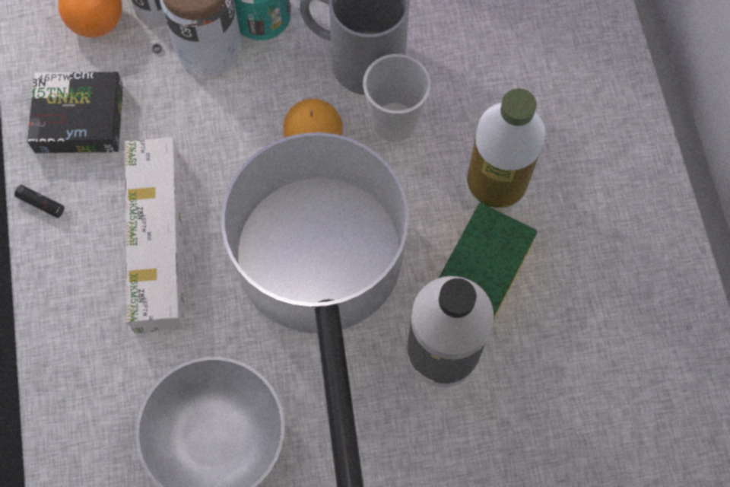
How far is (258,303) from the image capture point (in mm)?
1010

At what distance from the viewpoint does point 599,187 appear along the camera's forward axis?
1.089m

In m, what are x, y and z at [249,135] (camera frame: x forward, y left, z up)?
(1.109, 0.120, 0.112)

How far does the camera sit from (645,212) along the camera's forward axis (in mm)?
1079

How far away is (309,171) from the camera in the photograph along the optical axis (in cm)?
107.2

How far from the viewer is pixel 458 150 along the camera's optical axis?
1.104 metres

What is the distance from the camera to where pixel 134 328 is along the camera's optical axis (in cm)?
101.7

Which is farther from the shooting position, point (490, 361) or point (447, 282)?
point (490, 361)

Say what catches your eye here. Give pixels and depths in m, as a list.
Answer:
- battery (39,201): 1.067 m
- bowl (210,426): 0.997 m

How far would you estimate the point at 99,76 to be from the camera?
3.611 feet

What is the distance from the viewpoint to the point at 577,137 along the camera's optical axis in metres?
1.109

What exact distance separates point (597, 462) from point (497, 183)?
0.274 m

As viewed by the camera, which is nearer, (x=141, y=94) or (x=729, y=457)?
(x=729, y=457)

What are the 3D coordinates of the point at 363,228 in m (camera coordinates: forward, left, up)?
(1.068, 0.001, 0.015)

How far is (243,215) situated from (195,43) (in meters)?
0.179

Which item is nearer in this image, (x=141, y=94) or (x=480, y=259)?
(x=480, y=259)

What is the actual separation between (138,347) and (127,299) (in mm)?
53

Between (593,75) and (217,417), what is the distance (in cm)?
52.6
